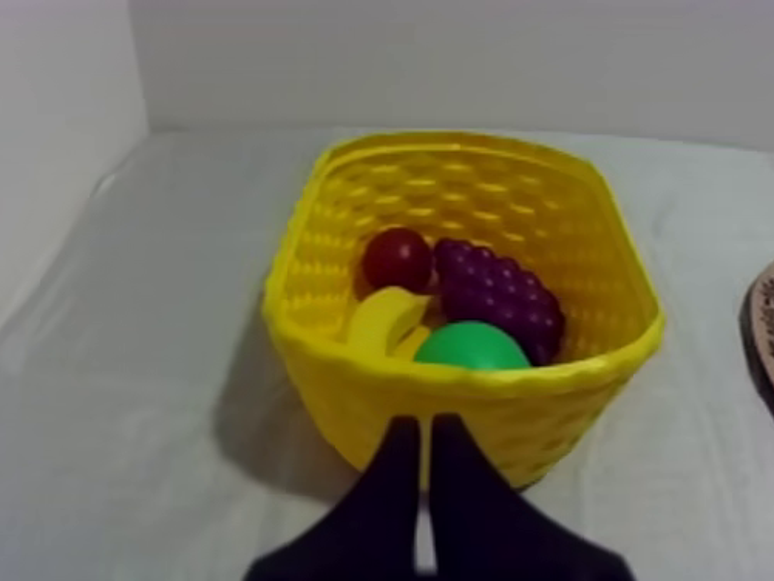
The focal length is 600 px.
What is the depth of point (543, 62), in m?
0.650
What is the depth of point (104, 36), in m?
0.561
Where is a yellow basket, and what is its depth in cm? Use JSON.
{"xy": [340, 387], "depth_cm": 25.1}
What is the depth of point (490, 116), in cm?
69.0
